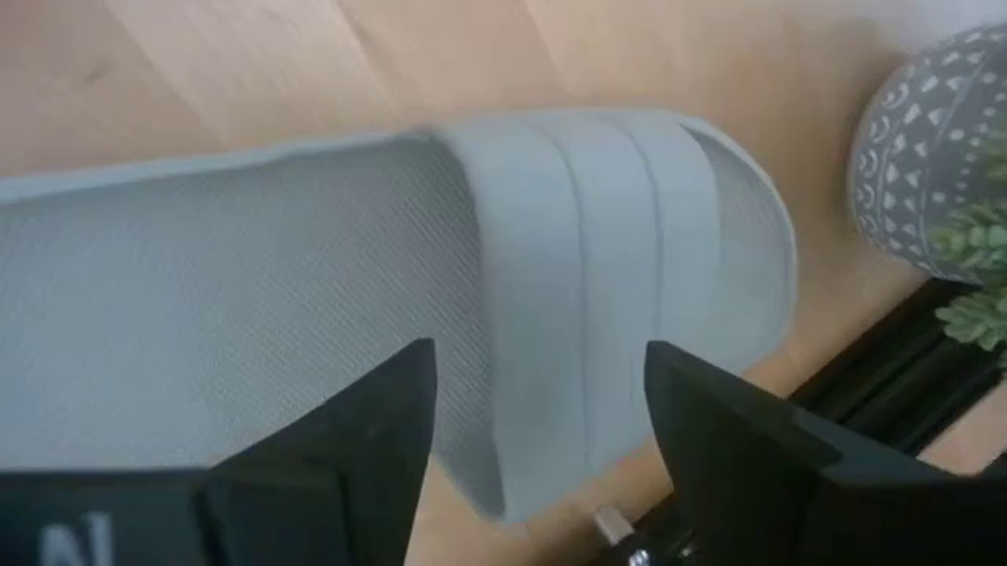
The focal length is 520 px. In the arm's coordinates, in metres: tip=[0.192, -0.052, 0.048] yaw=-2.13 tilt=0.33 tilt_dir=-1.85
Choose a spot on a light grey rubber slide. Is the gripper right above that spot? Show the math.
Light grey rubber slide: pixel (551, 236)
Going straight down, the gripper lands at: (531, 349)
Offset right in the picture ≈ 0.003 m
Offset up in the picture ≈ 0.027 m
Picture right, in the arm's axes = (cos(yaw), sin(yaw)) = (cos(-2.13), sin(-2.13)) = (-0.531, -0.848)
Picture up, in the arm's axes = (-sin(yaw), cos(yaw)) = (0.848, -0.531)
Move = offset right × picture right + offset up × picture up = 0.003 × (-0.531, -0.848) + 0.027 × (0.848, -0.531) = (0.021, -0.017) m
New position = tip + move = (0.192, -0.052) + (0.021, -0.017) = (0.213, -0.069) m
Distance to move = √(0.021² + (-0.017)²) = 0.027 m
Lined up (within 0.02 m)? 0.027 ≥ 0.02, so no
